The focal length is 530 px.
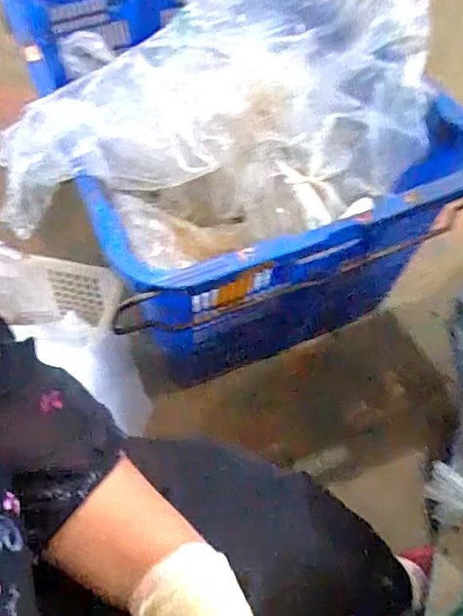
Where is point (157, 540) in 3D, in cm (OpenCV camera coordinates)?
(-4.5, 14.3, 32.4)

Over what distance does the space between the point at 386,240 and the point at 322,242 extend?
0.111 meters

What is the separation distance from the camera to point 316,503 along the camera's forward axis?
2.270ft

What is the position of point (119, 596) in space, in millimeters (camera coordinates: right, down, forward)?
(-67, 173, 316)

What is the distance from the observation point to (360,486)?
0.794 metres

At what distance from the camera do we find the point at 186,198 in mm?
713

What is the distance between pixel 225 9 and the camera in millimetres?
624

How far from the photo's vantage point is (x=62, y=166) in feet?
1.831

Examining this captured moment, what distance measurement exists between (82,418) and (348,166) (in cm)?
46.9

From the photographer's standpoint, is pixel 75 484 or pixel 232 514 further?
pixel 232 514

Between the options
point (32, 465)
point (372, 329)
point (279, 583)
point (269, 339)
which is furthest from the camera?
point (372, 329)

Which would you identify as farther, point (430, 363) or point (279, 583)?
point (430, 363)

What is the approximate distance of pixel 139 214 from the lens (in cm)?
66.1

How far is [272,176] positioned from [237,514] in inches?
17.57

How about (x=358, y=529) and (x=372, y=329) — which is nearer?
(x=358, y=529)

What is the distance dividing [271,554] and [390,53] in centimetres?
64.9

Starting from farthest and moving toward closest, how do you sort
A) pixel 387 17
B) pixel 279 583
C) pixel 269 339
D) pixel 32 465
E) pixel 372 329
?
pixel 372 329 > pixel 269 339 > pixel 279 583 > pixel 387 17 > pixel 32 465

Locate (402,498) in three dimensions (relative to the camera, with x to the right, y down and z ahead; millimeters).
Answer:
(243, 271, 767)

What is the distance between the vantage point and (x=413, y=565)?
0.650 metres

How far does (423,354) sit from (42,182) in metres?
0.621

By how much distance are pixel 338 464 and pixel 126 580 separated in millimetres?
556

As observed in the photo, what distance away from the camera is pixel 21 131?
589 mm

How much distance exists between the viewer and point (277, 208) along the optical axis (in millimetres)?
701
